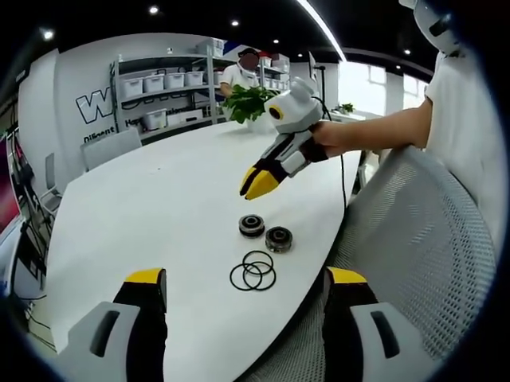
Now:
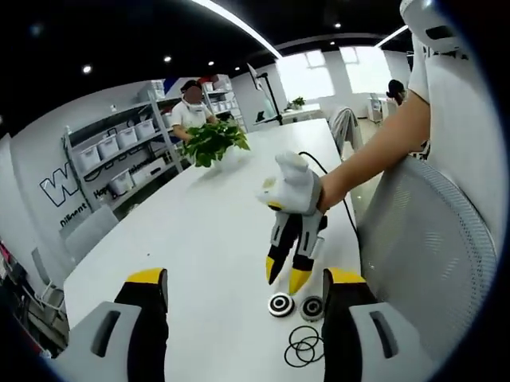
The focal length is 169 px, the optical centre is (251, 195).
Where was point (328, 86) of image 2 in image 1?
[381, 106]
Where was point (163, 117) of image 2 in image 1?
[215, 74]
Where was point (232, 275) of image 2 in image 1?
[222, 196]
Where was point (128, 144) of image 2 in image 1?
[174, 87]
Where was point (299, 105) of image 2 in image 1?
[347, 111]
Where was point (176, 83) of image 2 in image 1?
[237, 48]
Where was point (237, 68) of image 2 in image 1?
[299, 55]
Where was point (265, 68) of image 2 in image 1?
[327, 64]
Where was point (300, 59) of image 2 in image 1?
[363, 69]
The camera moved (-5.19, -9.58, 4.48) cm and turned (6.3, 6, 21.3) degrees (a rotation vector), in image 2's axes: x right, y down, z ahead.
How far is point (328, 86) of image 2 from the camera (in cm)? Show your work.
Match in image 1: (381, 106)
Lens distortion: too large to triangulate
Depth by eye ≈ 409.7 cm
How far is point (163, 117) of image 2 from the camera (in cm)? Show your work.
Match in image 1: (215, 74)
Lens distortion: too large to triangulate
Depth by eye ≈ 231.5 cm
